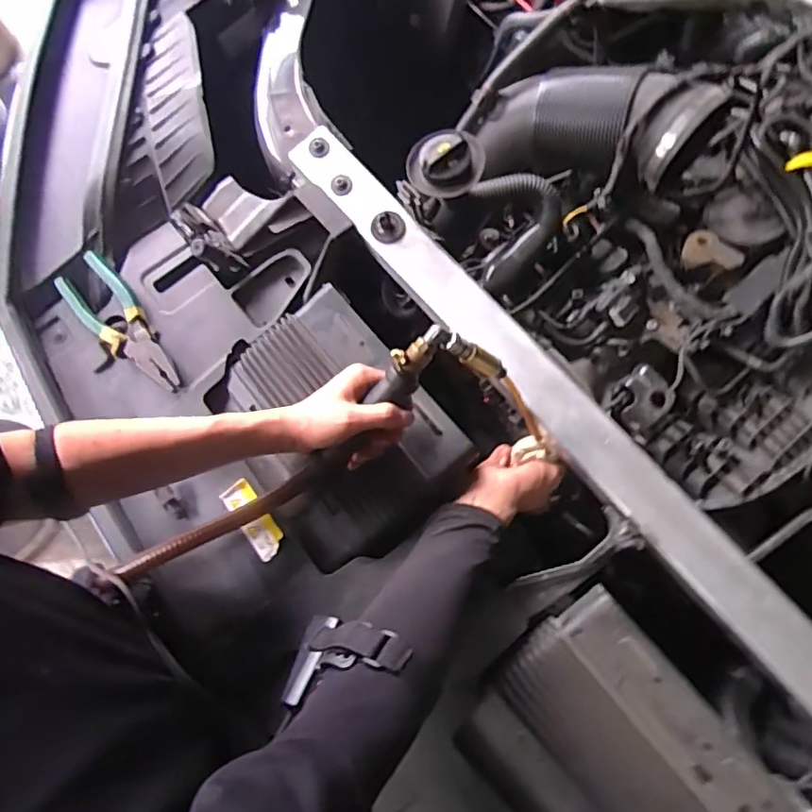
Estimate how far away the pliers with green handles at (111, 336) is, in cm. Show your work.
Edges: (67, 278), (165, 390)
True span ≈ 15.5 cm
Span in pixels = √((165 - 67)² + (390 - 278)²) = 149 px
Focal length ≈ 560 px
Depth = focal length × true span / span in pixels = 560 × 15.5 / 149 = 58.3 cm
